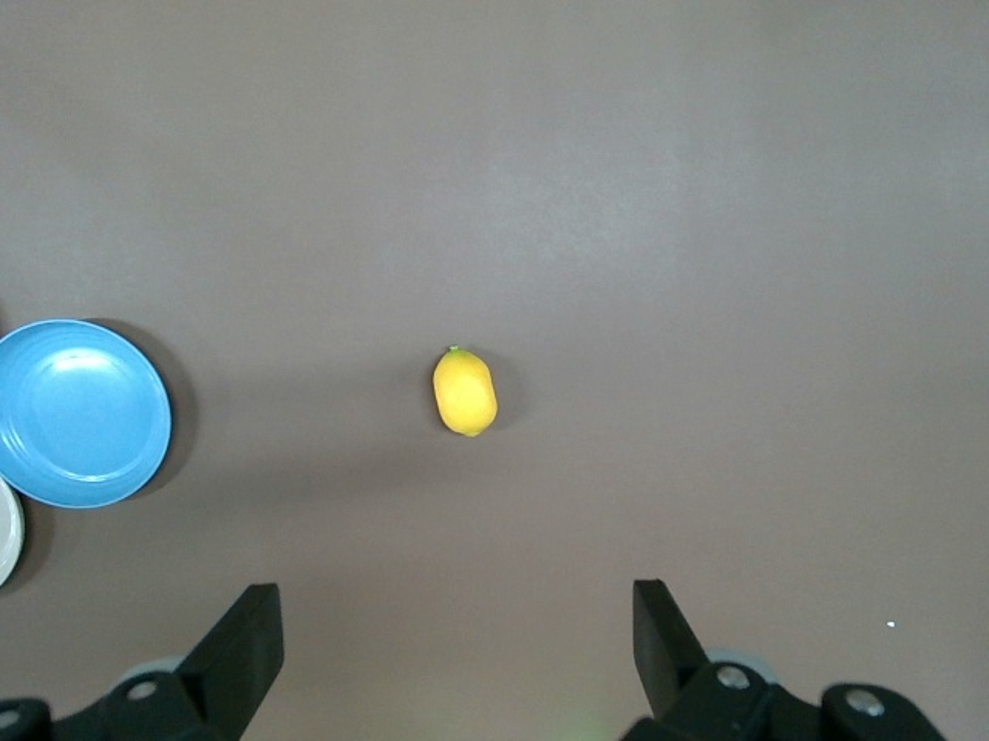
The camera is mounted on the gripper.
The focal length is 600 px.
Q1. Give me the depth of the blue plate. Report lengths in cm.
A1. 63.1

Q2. What's the distance between the blue plate at (x=84, y=400) and the lemon at (x=461, y=377)? Report lengths in cm.
A2. 40.7

Q3. Tell me how wide the lemon is. Report lengths in cm.
A3. 5.8

